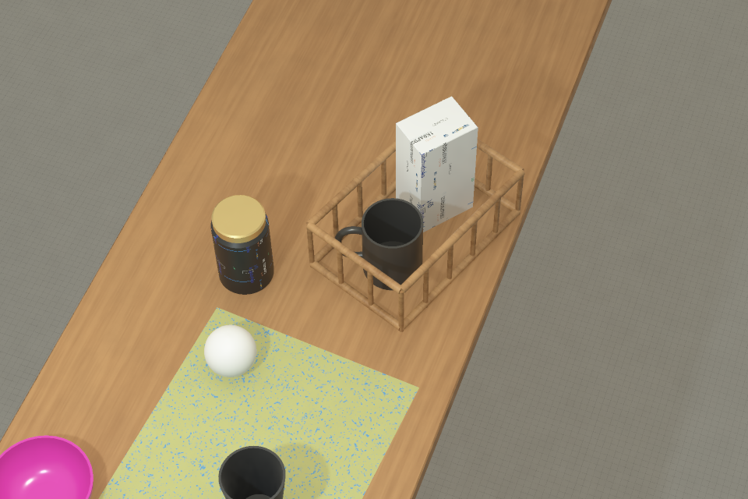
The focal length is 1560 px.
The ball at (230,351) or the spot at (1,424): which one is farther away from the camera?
the spot at (1,424)
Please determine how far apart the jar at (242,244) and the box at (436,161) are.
roughly 0.3 metres
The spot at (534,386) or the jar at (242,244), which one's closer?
the jar at (242,244)
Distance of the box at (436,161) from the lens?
roughly 2.0 metres
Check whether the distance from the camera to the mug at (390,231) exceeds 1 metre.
yes
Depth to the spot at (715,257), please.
roughly 3.1 metres
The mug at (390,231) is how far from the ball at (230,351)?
roughly 0.3 metres
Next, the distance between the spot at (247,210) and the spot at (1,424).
roughly 1.1 metres
